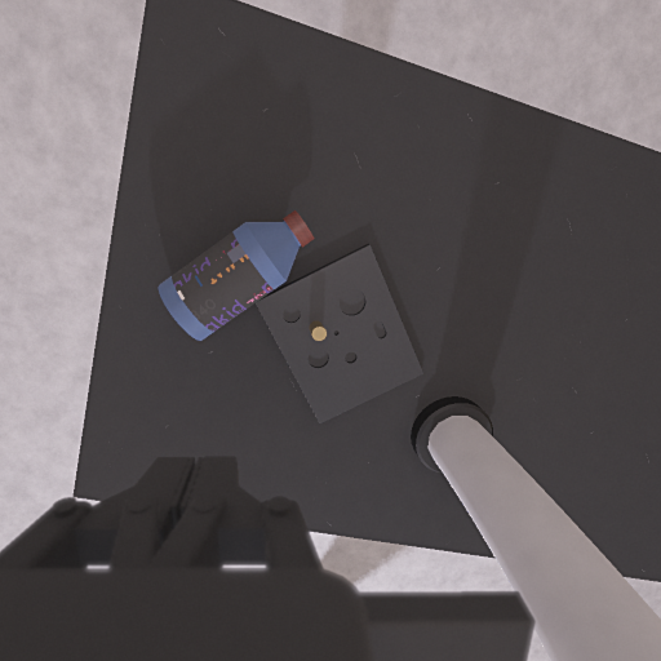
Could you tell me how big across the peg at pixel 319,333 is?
1.4cm.

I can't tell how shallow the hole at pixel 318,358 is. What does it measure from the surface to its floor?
0.4cm.

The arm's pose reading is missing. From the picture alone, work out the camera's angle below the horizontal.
70 degrees.

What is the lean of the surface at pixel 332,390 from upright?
90 degrees.

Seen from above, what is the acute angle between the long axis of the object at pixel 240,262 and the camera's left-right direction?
33 degrees.

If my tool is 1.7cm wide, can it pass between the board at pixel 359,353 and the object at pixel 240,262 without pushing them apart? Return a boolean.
False

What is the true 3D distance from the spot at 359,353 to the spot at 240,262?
16.6cm.

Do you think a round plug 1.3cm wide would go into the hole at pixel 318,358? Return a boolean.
True

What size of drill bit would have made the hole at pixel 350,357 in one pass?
1.3cm.

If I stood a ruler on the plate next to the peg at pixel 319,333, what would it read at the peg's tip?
2.2cm.

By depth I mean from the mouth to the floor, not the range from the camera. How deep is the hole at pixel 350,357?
0.5cm.

